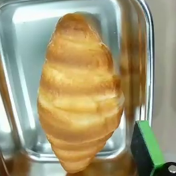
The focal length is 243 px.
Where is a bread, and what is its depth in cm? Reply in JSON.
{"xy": [80, 90], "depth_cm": 16.5}
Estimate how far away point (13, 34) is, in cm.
19.9
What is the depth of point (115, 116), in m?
0.17
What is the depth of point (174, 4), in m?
0.18
